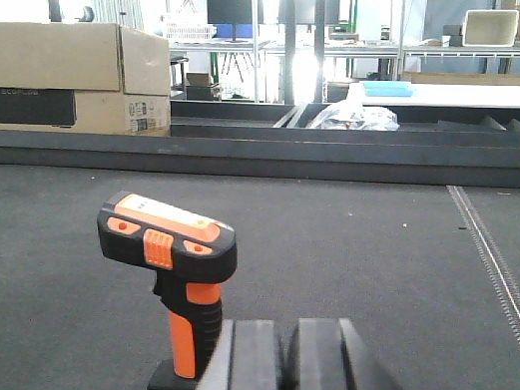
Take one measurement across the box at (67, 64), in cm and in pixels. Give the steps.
True span ~ 21.5 cm
Opposite edges: (66, 131), (68, 24)
Span in the image = sqrt((68 - 66)**2 + (131 - 24)**2) = 107 px
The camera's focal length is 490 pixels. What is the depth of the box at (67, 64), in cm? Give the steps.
Depth = focal length * true span / span in the image = 490 * 21.5 / 107 = 98.5 cm
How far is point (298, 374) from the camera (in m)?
0.098
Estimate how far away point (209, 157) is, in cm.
101.6
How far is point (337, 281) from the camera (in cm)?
62.1
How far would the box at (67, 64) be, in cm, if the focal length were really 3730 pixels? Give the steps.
Depth = focal length * true span / span in the image = 3730 * 21.5 / 107 = 749.5 cm
